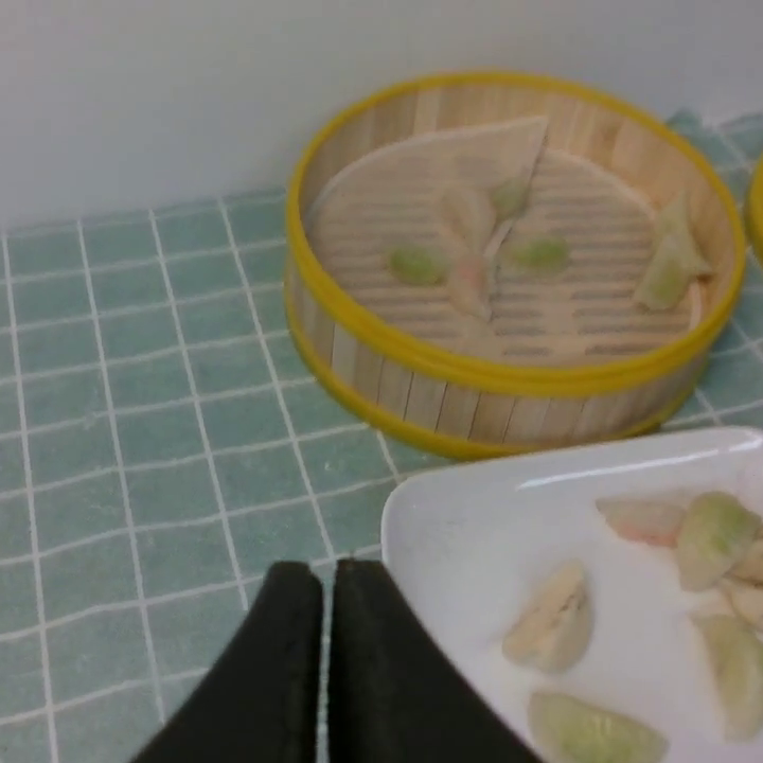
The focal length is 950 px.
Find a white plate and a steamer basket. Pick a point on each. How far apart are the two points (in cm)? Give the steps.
White plate: pixel (491, 520), depth ≈ 48.8 cm
Steamer basket: pixel (595, 372), depth ≈ 47.5 cm
Gap in the image plane ≈ 9.0 cm
Depth gap = 48.8 − 47.5 = 1.3 cm
Distance = √(gap in the image plane² + depth gap²) = √(9.0² + 1.3²) = 9.1 cm
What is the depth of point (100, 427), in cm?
52.4
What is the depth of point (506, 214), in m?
0.60
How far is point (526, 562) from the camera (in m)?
0.48
